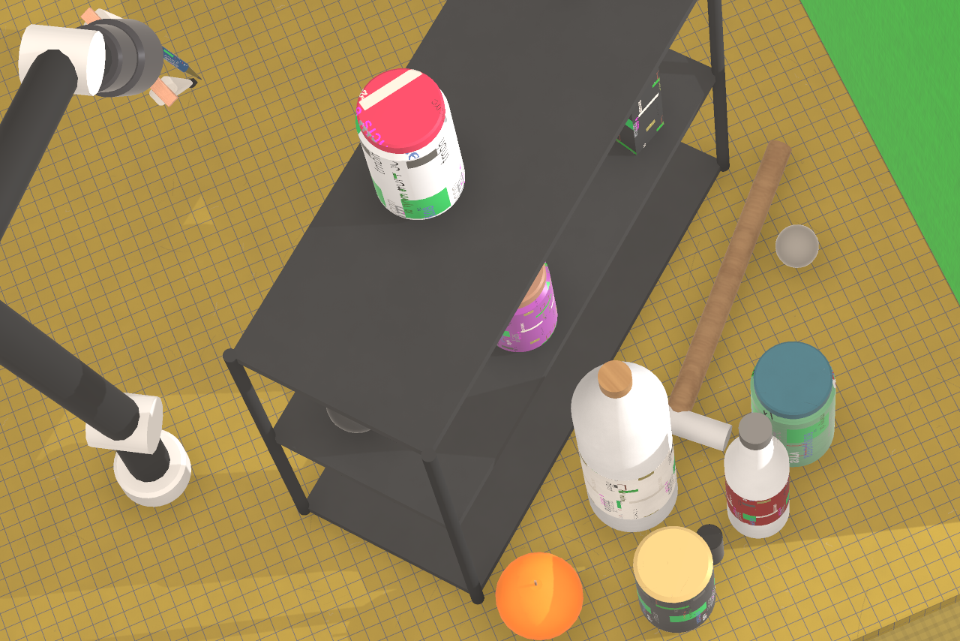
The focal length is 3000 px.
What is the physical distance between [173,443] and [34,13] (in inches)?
20.98

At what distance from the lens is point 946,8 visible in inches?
123.24

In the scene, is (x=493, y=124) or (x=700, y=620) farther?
(x=700, y=620)

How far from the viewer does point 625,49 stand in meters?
2.630

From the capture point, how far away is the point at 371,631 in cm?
289.4

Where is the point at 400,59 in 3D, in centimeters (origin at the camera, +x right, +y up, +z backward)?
(-8.3, 27.1, -312.0)

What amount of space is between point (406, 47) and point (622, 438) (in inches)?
24.62

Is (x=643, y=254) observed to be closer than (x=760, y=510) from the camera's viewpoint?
No

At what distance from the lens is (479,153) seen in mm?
2606

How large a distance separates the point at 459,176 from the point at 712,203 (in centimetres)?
52.7

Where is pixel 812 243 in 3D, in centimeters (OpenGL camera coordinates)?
(32.8, 7.6, -296.0)

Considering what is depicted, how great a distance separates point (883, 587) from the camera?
2.861 meters

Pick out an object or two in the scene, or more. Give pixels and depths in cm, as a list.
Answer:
- can (674, 579): 277.0 cm
- bottle (757, 479): 274.8 cm

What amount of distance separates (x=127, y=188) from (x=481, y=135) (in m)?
0.606

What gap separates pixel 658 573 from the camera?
2.773 m

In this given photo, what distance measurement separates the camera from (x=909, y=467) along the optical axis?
2.902 metres

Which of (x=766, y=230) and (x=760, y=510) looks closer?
(x=760, y=510)

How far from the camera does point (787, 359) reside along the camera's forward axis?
2.799 meters
